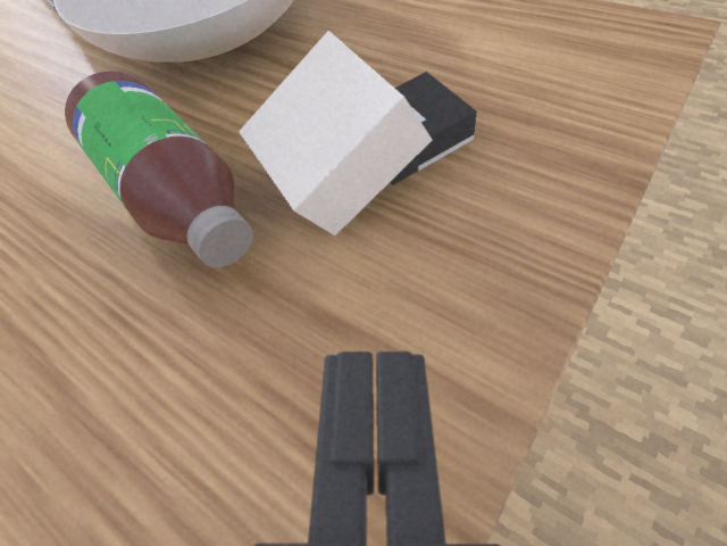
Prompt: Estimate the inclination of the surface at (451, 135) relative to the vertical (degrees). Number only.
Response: 0

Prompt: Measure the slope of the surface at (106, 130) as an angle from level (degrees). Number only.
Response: 21

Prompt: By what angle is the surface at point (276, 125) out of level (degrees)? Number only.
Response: 25

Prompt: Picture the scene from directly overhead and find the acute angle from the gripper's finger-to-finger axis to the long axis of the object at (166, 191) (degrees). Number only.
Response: 49

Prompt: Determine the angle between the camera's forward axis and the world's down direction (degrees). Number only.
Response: 31

